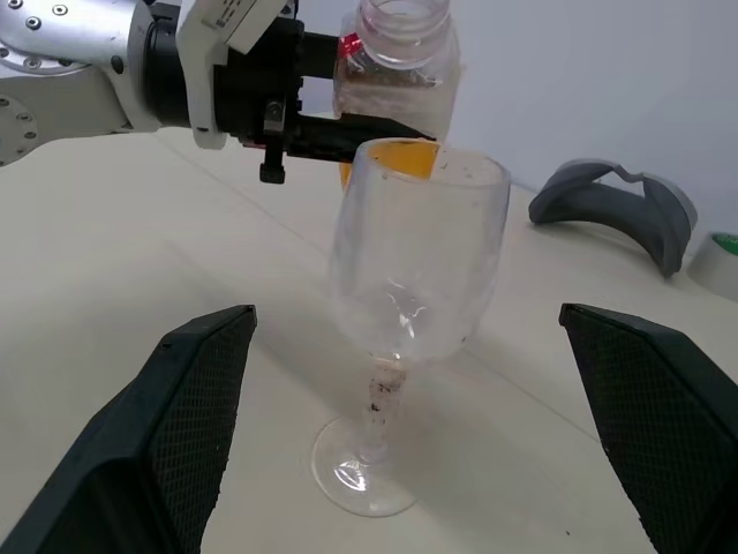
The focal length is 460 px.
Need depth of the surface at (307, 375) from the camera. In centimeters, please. 30.2 cm
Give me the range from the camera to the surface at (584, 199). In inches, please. 20.8 in
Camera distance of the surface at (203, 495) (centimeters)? 7.2 cm
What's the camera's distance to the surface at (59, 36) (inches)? 7.6 in
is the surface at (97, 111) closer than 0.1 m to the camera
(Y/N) N
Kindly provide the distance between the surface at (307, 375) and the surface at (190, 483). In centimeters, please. 23.7 cm
